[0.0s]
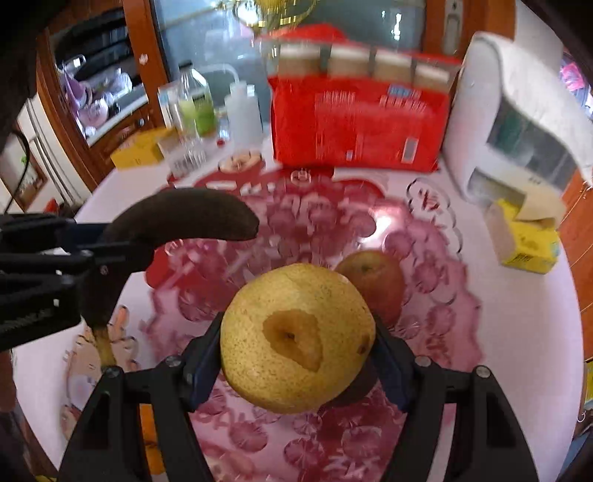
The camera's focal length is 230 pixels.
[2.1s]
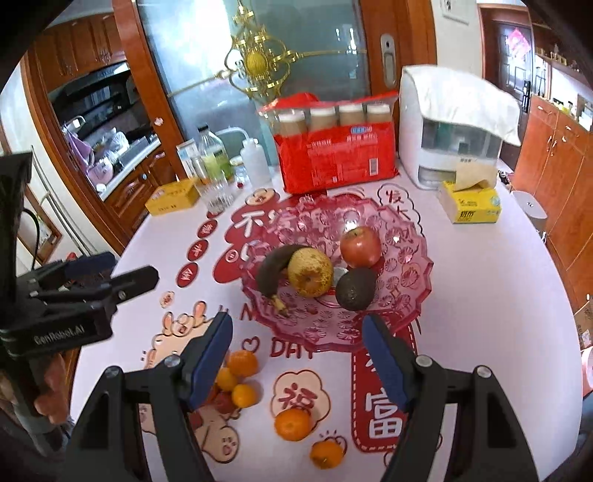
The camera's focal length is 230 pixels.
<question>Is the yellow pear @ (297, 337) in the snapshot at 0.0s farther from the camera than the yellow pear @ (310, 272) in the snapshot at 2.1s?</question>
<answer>No</answer>
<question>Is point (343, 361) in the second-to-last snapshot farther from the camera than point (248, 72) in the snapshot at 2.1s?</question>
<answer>No</answer>
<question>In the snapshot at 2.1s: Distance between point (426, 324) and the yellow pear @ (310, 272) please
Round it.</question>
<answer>About 19 cm</answer>
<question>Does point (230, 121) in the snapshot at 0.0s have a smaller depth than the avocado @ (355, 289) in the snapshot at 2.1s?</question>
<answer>No</answer>
